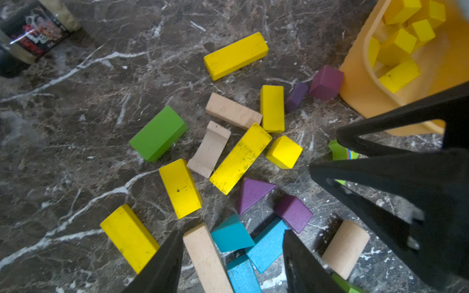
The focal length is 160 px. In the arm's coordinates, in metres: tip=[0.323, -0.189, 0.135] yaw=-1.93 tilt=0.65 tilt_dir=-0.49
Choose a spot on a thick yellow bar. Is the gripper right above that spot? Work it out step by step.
Thick yellow bar: pixel (250, 49)
Going straight down, the gripper lands at: (223, 204)
Gap right in the image ≈ 0.036 m
Gap up in the image ≈ 0.200 m
Image right, in the arm's axes = (cos(yaw), sin(yaw)) = (cos(-1.93), sin(-1.93)) = (-0.352, -0.936)
Image up, in the arm's axes = (-sin(yaw), cos(yaw)) = (0.936, -0.352)
Move = gap right × image right + gap up × image up = 0.036 × (-0.352, -0.936) + 0.200 × (0.936, -0.352) = (0.175, -0.104) m
New position = tip + move = (0.323, -0.189) + (0.175, -0.104) = (0.498, -0.293) m
Length of the move = √(0.175² + (-0.104)²) = 0.204 m
Lined up (within 0.02 m)? 0.204 ≥ 0.02, so no
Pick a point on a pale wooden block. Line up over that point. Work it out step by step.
Pale wooden block: pixel (202, 163)
Going straight down, the gripper lands at: (223, 204)
Gap right in the image ≈ -0.026 m
Gap up in the image ≈ 0.049 m
Image right, in the arm's axes = (cos(yaw), sin(yaw)) = (cos(-1.93), sin(-1.93)) = (-0.352, -0.936)
Image up, in the arm's axes = (-sin(yaw), cos(yaw)) = (0.936, -0.352)
Move = gap right × image right + gap up × image up = -0.026 × (-0.352, -0.936) + 0.049 × (0.936, -0.352) = (0.055, 0.007) m
New position = tip + move = (0.323, -0.189) + (0.055, 0.007) = (0.378, -0.182) m
Length of the move = √(0.055² + 0.007²) = 0.055 m
Lined up before the move (within 0.02 m)? 0.055 ≥ 0.02, so no
